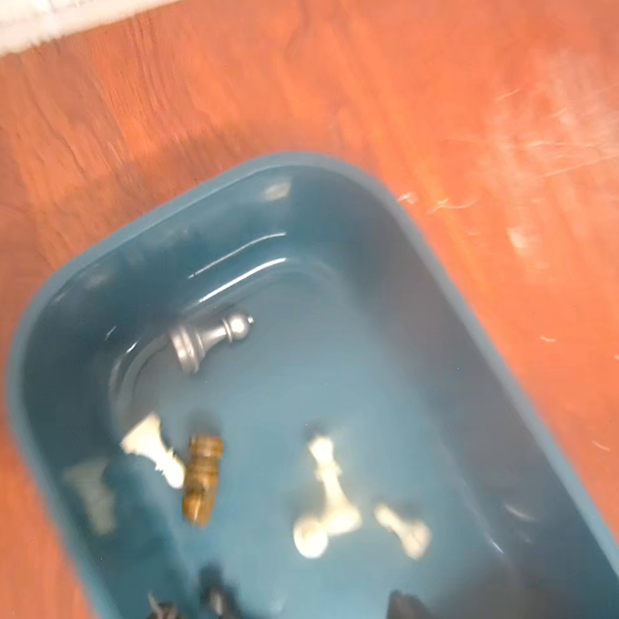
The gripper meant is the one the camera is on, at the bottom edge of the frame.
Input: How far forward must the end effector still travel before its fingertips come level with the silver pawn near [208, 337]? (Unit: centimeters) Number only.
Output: 14.1
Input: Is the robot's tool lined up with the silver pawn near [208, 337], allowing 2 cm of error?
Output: No
